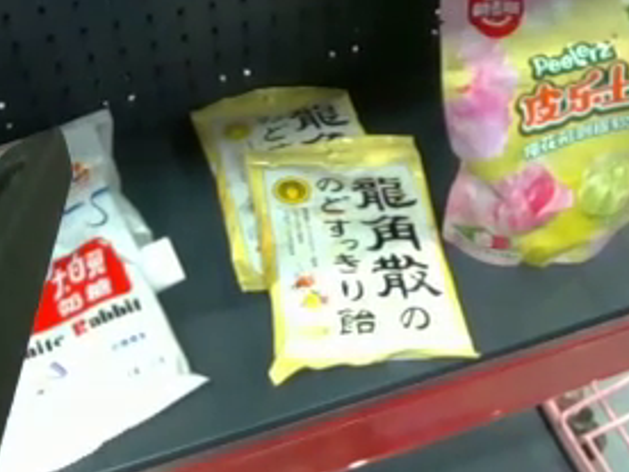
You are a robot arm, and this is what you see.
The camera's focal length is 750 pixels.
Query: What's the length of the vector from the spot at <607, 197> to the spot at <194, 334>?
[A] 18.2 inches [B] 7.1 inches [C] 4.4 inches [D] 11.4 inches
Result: D
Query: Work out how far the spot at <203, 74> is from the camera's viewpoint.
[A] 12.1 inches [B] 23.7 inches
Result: B
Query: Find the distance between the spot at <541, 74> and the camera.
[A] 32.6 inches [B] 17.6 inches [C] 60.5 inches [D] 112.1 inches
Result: B
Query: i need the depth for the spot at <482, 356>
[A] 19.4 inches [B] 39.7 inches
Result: A
